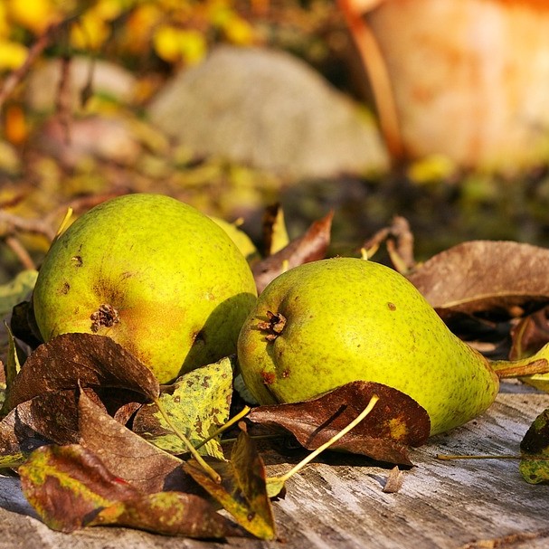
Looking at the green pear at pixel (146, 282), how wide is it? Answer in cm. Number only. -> 6.8
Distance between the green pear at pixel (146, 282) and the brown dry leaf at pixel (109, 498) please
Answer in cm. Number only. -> 7.8
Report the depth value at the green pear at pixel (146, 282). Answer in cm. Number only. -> 38.1
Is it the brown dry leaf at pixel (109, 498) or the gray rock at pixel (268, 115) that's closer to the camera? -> brown dry leaf
